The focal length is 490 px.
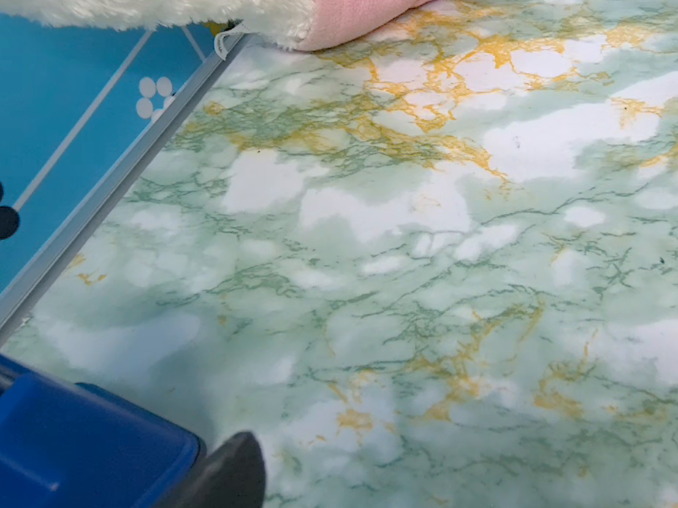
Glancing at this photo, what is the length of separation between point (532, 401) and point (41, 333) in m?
0.212

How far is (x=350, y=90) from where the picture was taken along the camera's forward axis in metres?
0.305

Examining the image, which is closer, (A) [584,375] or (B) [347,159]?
(A) [584,375]

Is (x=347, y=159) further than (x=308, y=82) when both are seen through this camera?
No

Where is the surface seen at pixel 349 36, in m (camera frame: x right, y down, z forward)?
(0.007, -0.132, 0.317)

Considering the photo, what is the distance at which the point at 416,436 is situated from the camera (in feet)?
0.588

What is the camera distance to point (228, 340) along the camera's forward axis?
0.754 ft

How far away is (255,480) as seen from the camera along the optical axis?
11.3 cm

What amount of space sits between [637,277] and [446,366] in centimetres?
8.3

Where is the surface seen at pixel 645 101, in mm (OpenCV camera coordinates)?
(162, -76, 225)

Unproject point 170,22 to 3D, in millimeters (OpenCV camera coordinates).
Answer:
(-79, -108, 265)

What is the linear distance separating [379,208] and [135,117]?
241 millimetres

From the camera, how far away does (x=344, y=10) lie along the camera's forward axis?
11.48 inches

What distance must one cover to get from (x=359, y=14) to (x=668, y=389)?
0.254 metres

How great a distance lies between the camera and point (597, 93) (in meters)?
0.240

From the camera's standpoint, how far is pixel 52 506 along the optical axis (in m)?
0.167

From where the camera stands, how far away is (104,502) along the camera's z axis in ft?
0.580

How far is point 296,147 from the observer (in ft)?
0.945

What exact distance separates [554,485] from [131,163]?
0.335m

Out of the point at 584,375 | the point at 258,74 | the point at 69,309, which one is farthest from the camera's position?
the point at 258,74

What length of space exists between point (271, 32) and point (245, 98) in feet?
0.143

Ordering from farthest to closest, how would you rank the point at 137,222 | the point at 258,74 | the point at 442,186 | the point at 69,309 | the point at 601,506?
the point at 258,74, the point at 137,222, the point at 69,309, the point at 442,186, the point at 601,506

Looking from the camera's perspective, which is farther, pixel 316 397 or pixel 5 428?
pixel 316 397
